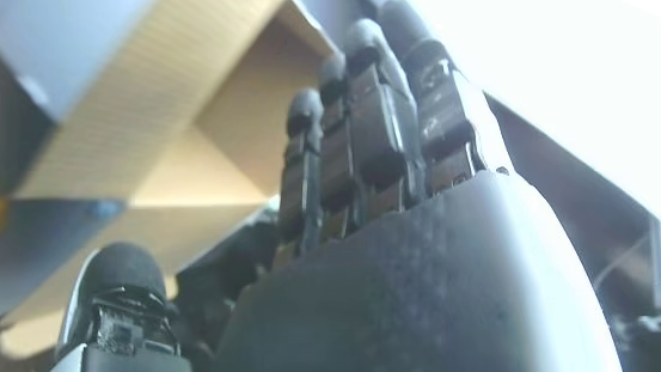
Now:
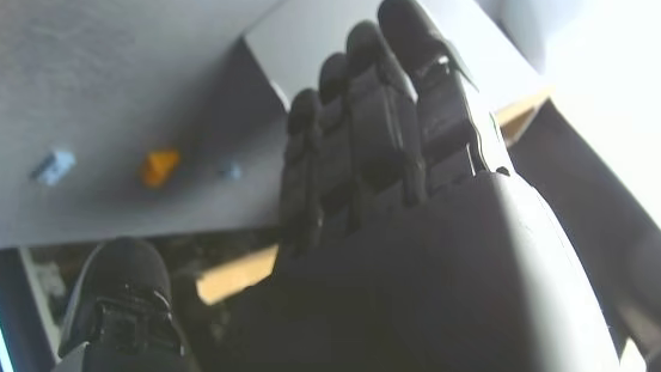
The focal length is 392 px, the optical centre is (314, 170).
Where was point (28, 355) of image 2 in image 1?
out of view
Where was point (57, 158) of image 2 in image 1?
out of view
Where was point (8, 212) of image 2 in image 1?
out of view
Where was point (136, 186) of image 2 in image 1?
out of view
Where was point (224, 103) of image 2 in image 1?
[27, 126]
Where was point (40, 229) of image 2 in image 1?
out of view
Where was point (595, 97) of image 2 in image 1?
[451, 24]
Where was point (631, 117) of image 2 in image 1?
[487, 32]
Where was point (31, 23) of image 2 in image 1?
out of view
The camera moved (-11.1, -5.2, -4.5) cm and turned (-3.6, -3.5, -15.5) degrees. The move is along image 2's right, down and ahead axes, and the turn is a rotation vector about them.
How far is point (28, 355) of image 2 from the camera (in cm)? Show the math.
In image 1: out of view, so can't triangulate
Depth by eye ≈ 56.3 cm
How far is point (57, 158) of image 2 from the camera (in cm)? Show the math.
In image 1: out of view, so can't triangulate
Depth by eye ≈ 31.7 cm
